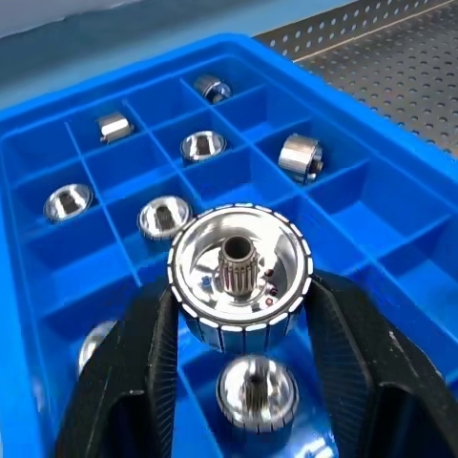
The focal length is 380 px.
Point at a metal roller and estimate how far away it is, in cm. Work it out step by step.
Position in the image: (239, 278)
Opposite edges: (213, 210), (275, 343)
Apparent span = √((275 - 213)² + (343 - 210)²) = 147 px
True span ≈ 4.0 cm
Distance = focal length × true span / apparent span = 380 × 4.0 / 147 = 10.3 cm
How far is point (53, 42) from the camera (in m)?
0.477
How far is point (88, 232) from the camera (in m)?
0.231
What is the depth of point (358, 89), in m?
0.363
